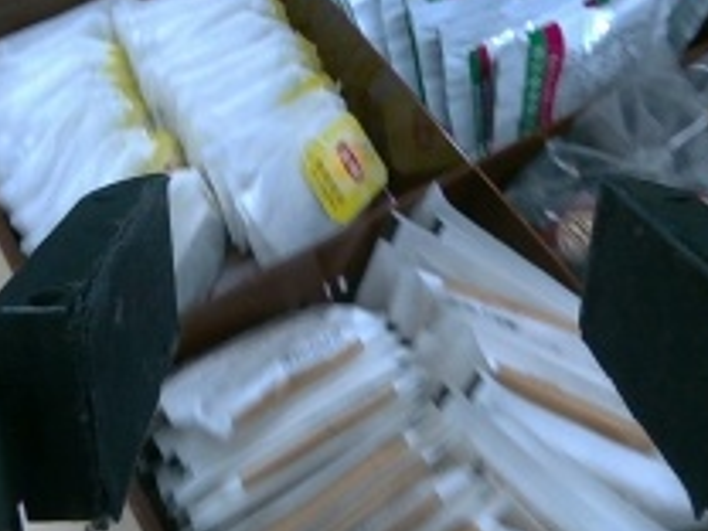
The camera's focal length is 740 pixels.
Locate any paper stick packets and estimate the distance from the camera (mm). Answer "n/a" if you can't see it.
column 410, row 481, 172 mm
Where along the depth axis is pixel column 519, row 389, counting from the camera (mm)?
about 186 mm
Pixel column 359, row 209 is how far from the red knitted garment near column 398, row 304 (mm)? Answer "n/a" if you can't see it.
n/a
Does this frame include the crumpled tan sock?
no
